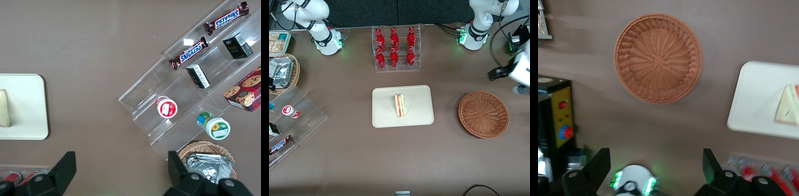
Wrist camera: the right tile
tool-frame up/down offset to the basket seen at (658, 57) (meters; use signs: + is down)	-0.135
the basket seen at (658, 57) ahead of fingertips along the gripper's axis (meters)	0.423
